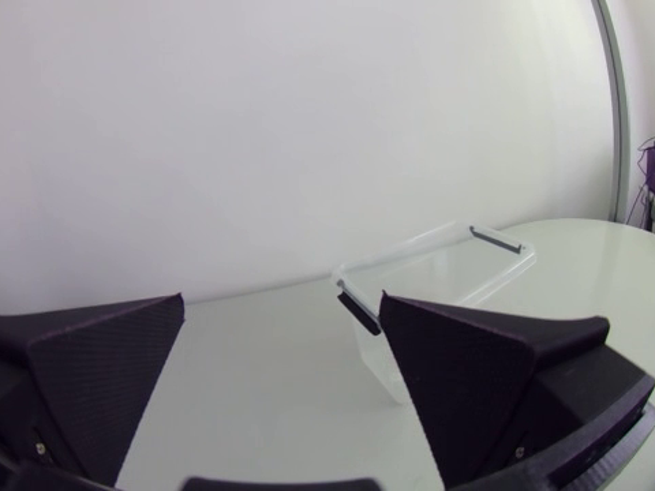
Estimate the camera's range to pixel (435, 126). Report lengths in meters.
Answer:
0.723
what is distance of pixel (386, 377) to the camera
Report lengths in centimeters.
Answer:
46.6
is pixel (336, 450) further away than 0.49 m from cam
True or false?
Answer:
False
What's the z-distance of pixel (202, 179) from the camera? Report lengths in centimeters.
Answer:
65.7
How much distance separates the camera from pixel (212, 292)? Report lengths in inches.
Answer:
30.1
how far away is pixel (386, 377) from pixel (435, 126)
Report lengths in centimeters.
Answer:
60.2
